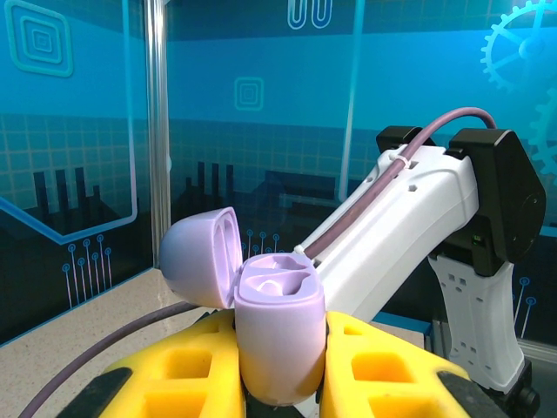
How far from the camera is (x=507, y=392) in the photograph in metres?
0.360

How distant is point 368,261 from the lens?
0.190 m

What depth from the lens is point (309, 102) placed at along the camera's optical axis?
0.757m

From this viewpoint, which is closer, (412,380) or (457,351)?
(412,380)

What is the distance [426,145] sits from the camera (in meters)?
0.254

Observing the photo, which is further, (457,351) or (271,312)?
(457,351)

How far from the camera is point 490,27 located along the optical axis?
608mm

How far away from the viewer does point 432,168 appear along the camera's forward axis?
0.695 feet

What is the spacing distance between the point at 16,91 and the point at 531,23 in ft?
2.992

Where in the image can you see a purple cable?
(444, 118)

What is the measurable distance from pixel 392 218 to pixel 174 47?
83.6cm

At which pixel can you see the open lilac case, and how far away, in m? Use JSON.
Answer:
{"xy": [278, 318], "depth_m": 0.066}

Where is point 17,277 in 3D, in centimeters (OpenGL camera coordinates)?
(-49.3, -13.0, -63.4)

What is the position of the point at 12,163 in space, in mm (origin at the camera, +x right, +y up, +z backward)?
(-478, 81, -602)

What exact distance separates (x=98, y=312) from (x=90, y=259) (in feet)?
0.441

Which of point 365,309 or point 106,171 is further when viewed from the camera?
point 106,171

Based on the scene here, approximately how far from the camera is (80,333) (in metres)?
0.643

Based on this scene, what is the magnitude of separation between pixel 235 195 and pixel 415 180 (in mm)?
691

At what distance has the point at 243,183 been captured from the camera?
85.9cm
